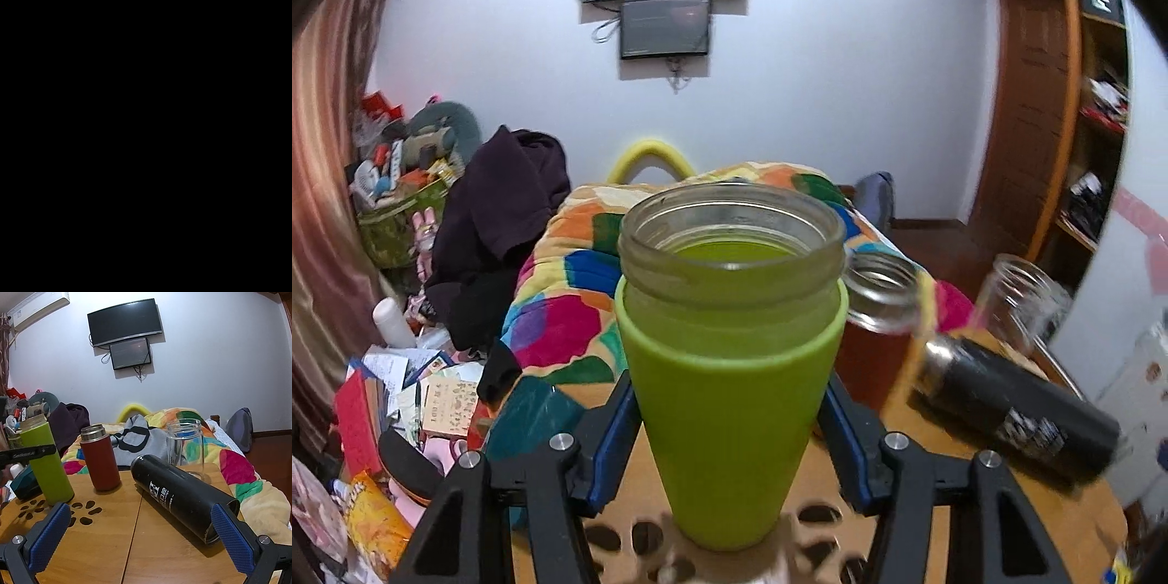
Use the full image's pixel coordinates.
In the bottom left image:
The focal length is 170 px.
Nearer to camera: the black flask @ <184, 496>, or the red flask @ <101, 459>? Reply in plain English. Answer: For the black flask @ <184, 496> versus the red flask @ <101, 459>, closer to the camera is the black flask.
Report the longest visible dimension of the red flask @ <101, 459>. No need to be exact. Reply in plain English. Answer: Judging from the image, the red flask @ <101, 459> is about 14 cm long.
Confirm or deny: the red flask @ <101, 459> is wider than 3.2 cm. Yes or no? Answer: yes
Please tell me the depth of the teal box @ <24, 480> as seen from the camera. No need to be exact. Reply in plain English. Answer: In this image, the depth of the teal box @ <24, 480> is roughly 33 cm.
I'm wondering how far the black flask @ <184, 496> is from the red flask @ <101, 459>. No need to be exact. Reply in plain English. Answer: The red flask @ <101, 459> and the black flask @ <184, 496> are 18 cm apart.
